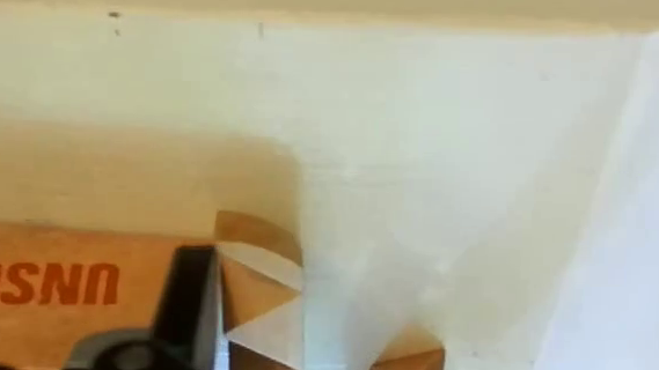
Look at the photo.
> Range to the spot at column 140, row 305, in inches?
8.7
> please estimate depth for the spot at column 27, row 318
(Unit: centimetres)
21.2
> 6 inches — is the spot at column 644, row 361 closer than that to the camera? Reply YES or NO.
NO.
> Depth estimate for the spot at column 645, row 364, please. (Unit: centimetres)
29.4
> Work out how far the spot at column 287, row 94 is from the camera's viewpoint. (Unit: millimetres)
215
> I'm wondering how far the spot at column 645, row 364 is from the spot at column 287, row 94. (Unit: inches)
6.5
